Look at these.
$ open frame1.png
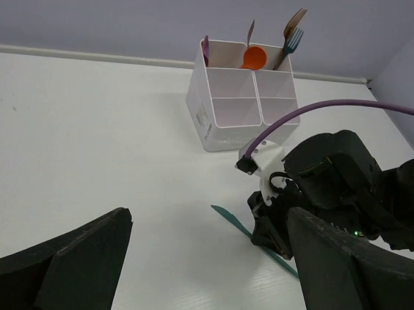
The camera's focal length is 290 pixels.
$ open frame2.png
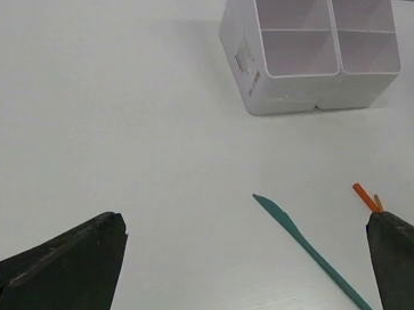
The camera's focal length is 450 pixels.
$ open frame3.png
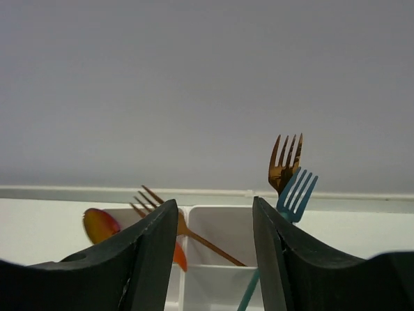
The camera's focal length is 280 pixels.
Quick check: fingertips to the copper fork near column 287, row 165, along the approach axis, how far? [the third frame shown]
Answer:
Around 6.0 cm to go.
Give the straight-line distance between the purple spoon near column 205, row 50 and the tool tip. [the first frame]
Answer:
That's about 42.0 cm.
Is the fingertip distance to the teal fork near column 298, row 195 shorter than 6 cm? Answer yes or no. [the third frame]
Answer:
no
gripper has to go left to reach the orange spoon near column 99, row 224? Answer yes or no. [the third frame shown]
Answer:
yes
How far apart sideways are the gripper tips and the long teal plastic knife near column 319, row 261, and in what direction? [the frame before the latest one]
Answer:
6.4 cm to the right, roughly.
